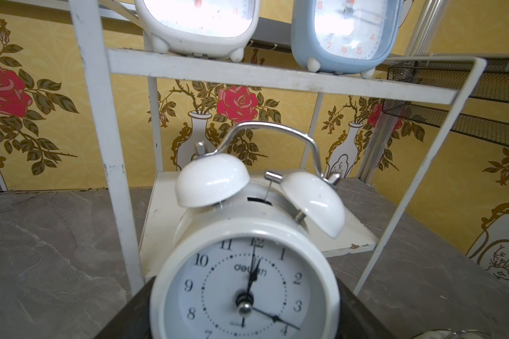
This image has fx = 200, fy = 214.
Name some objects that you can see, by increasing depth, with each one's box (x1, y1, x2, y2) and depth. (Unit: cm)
white metal rack: [69, 0, 486, 294], 10.4 cm
white square alarm clock: [135, 0, 260, 62], 14.9 cm
blue alarm clock: [291, 0, 404, 78], 17.9 cm

